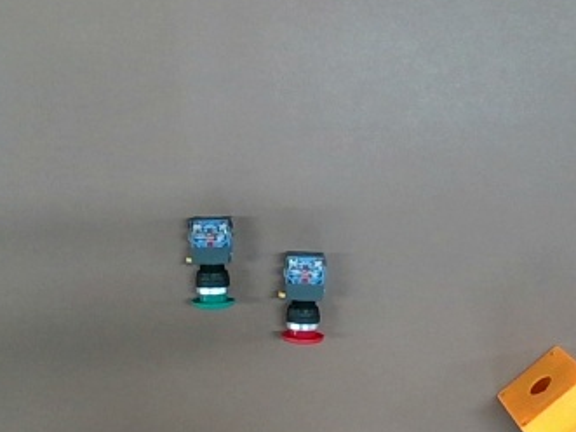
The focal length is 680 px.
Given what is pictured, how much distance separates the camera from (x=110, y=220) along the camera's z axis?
1.957 feet

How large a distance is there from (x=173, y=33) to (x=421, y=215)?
0.859 ft

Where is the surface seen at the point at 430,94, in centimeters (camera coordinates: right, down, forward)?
(12.1, -10.2, 57.5)

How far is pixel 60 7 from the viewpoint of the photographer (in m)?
0.574

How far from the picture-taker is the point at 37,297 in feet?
1.989

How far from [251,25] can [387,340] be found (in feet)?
0.980

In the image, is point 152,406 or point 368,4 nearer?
point 368,4

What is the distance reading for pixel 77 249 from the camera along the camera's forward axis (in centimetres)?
60.0

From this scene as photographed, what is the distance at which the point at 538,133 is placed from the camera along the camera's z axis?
57.7 cm

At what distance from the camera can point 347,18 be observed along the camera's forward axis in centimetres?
56.9

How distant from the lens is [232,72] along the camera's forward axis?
57.7 cm

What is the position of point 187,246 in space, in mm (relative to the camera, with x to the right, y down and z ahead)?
(-89, 28, 598)

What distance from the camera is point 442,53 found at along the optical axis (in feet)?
1.871

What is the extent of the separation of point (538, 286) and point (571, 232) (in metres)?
0.055

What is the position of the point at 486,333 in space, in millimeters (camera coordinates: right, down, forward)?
(179, 107, 601)

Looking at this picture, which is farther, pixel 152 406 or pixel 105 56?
pixel 152 406

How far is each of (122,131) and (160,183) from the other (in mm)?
55

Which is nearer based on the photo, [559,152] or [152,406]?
[559,152]

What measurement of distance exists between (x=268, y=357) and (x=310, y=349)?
3.9 cm

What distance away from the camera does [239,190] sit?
591mm

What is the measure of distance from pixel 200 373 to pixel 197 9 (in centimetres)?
31.8
